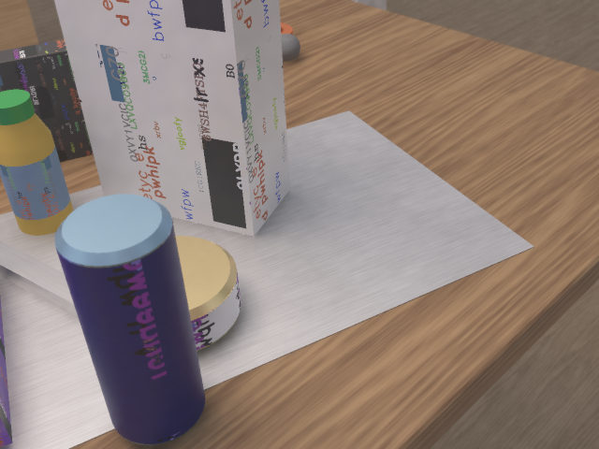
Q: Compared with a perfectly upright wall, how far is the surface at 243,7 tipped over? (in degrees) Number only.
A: 0
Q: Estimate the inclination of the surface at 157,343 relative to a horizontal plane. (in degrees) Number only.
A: 90
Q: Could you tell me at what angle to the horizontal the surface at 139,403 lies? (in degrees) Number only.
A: 90
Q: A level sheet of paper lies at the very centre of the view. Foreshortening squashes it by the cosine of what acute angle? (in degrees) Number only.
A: 53
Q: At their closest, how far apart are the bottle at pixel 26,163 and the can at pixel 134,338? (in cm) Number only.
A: 17.9
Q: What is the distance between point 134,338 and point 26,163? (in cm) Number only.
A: 23.2
